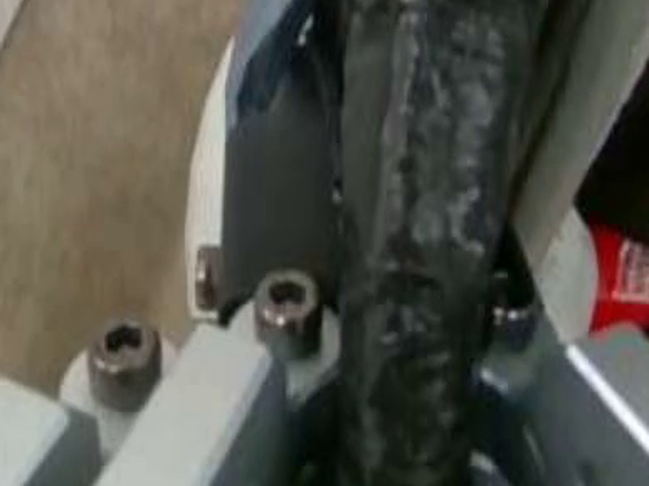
With the surface at <518, 399> set to zero depth, the surface at <168, 26> sits at 42.5 centimetres.
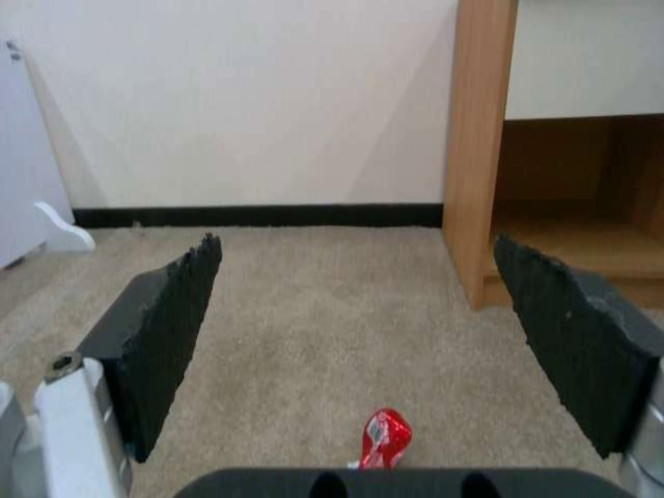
With the can at pixel <384, 436> set to zero depth, the surface at <640, 284> sits at 21.4 centimetres.
